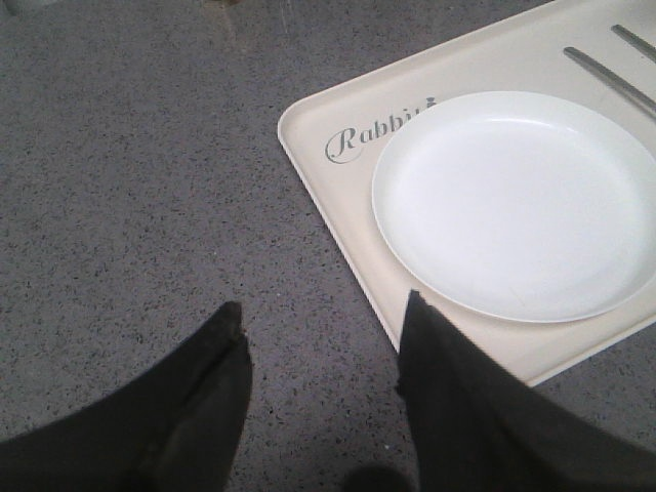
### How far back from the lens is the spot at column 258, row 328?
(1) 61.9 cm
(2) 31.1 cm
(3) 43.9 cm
(2) 31.1 cm

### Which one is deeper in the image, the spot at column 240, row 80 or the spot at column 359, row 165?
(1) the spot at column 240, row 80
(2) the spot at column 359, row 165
(1) the spot at column 240, row 80

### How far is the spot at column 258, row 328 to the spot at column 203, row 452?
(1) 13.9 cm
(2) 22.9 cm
(2) 22.9 cm

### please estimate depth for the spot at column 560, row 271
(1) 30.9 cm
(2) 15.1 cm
(1) 30.9 cm

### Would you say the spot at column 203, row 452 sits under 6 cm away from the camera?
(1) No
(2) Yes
(1) No

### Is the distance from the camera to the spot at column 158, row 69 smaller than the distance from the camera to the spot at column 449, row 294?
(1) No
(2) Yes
(1) No

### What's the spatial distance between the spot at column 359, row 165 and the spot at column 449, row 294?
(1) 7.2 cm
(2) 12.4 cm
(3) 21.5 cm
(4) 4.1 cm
(2) 12.4 cm

